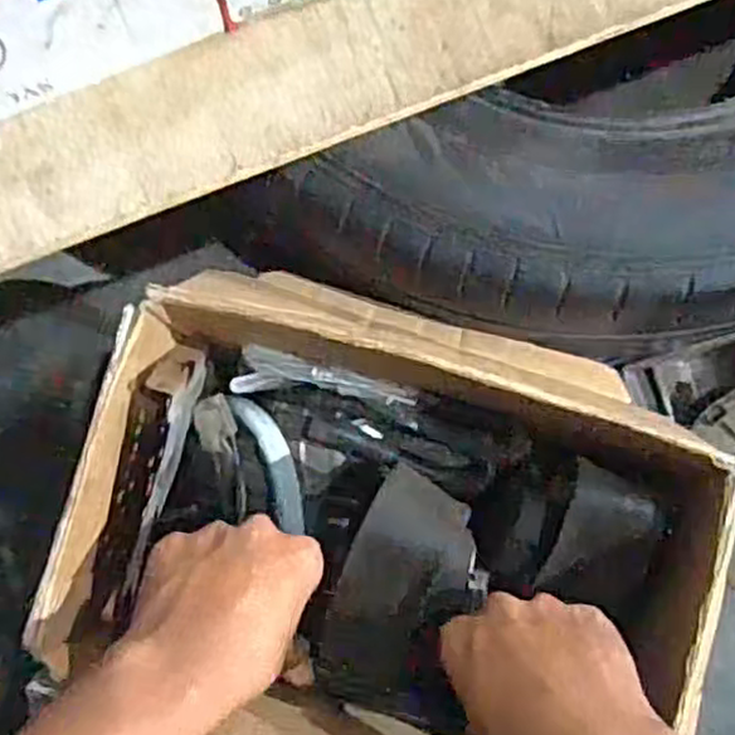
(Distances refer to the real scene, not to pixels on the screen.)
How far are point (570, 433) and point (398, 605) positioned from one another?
0.419 ft

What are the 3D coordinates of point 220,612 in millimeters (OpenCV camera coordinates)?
(-67, 113, 385)

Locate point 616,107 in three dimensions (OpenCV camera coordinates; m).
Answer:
(0.146, -0.151, 0.499)

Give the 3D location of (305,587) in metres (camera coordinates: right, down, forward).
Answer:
(-0.031, 0.111, 0.420)

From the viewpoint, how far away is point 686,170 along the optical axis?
0.46 metres

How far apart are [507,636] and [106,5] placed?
350 millimetres

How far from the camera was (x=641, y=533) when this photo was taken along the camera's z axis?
424mm

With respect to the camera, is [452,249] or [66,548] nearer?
[66,548]

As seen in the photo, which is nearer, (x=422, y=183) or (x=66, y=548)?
(x=66, y=548)

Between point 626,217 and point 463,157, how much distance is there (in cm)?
9.3

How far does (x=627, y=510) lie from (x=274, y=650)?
19.0 cm

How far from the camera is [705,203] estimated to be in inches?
17.82

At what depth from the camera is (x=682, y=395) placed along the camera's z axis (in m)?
0.64

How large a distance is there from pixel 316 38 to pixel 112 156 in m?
0.13

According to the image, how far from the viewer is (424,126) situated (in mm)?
466

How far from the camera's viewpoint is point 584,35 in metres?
0.46

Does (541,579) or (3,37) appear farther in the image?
(541,579)

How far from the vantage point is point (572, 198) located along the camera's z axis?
459 millimetres

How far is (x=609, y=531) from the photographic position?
0.43 meters

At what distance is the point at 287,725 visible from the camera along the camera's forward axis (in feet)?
1.40

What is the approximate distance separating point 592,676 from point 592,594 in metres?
0.07
